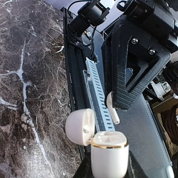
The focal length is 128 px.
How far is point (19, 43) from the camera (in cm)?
21.6
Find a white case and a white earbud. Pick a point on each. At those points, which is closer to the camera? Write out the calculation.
White case: at (109, 157), depth ≈ 5.9 cm
White earbud: at (112, 109), depth ≈ 11.7 cm
Comparison: 5.9 < 11.7
Closer: white case
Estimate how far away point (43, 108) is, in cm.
19.7
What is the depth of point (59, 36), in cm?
35.2
